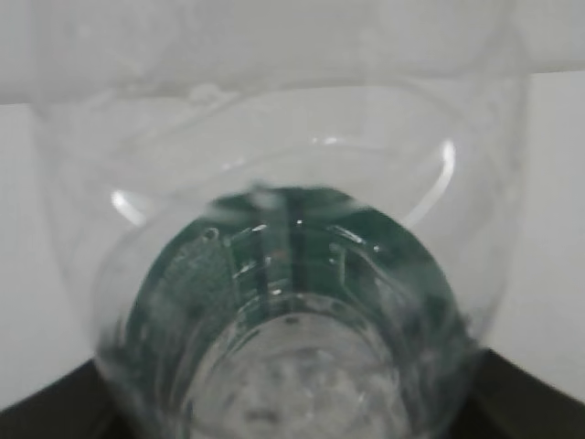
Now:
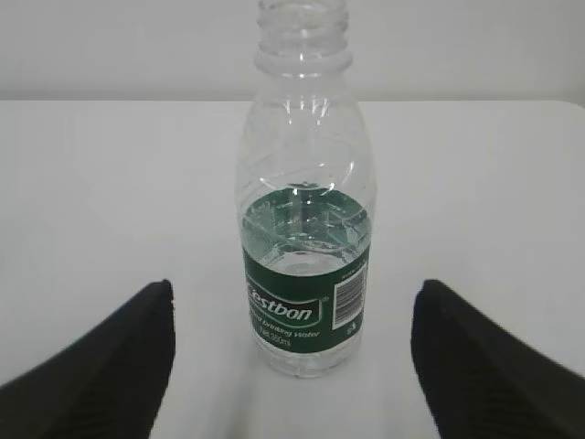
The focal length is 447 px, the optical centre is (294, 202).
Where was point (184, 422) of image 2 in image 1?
out of view
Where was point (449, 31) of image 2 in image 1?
out of view
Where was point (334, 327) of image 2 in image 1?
out of view
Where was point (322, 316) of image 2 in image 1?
out of view
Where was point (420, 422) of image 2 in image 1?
out of view
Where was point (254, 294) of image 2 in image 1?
out of view
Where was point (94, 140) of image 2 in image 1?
[24, 152]
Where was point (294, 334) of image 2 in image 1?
out of view
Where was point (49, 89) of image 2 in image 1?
out of view
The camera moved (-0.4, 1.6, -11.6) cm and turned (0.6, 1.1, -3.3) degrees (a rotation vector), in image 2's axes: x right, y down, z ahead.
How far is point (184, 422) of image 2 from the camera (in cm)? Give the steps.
In image 1: out of view, so can't triangulate
Depth by eye: about 21.8 cm
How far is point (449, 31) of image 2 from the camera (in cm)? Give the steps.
In image 1: out of view, so can't triangulate
Depth by eye: about 44.9 cm
